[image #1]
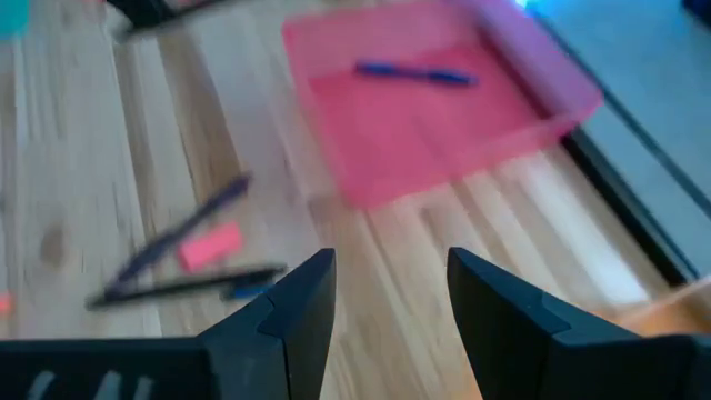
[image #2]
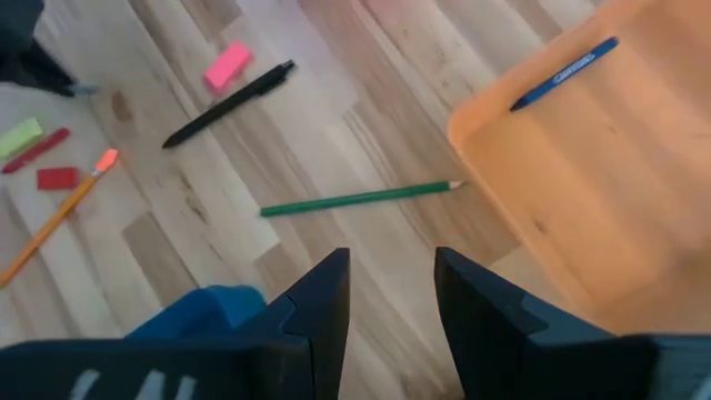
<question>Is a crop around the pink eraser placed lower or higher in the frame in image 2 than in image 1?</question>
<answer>higher</answer>
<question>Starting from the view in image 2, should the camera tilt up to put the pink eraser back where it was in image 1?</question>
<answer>yes</answer>
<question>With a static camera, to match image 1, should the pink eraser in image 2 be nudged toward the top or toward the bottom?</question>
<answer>toward the bottom</answer>
